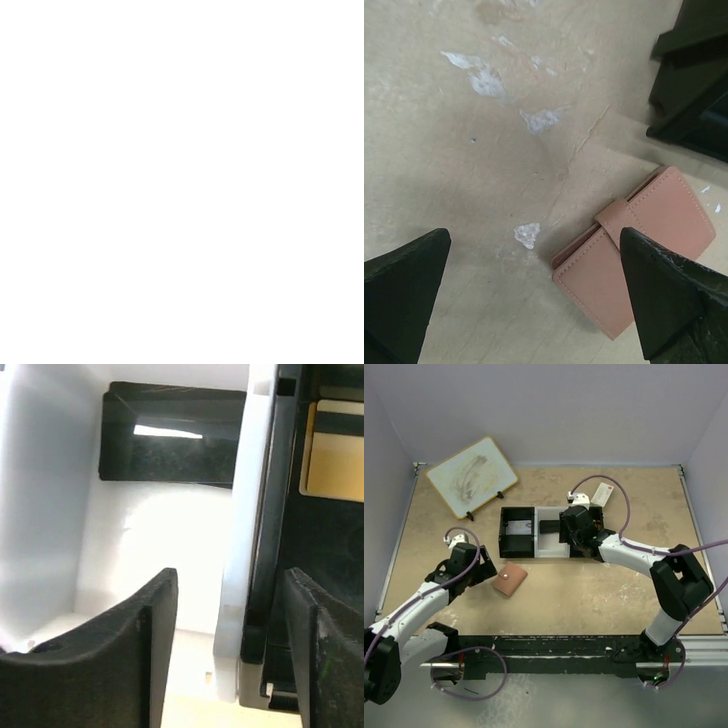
I want to know how far the glossy black card at column 172, row 434 is from the camera. Measure in centimeters. Number only. Answer: 22.4
I want to know how far the spot at column 248, row 573 is from the camera. Measure in centimeters. Number only. Answer: 14.4
I want to know how far the tray at column 35, row 512 is from the camera. Measure in centimeters. Number only. Answer: 19.6
I want to know how far the spot at column 63, row 418 is from the camera. Measure in centimeters. Number only. Answer: 20.1
I want to know how far the spot at column 100, row 534 is from the camera. Measure in centimeters. Number only. Answer: 24.4
I want to know how far the spot at column 250, row 632 is from the camera. Measure in centimeters. Number only. Answer: 14.4
Depth reading at the spot at column 320, row 421 (centimeters)? Number only. Answer: 20.8
For this image, is the camera closer to the spot at column 195, row 549 or not, when compared with the spot at column 241, row 558? Answer yes or no. Answer: No.
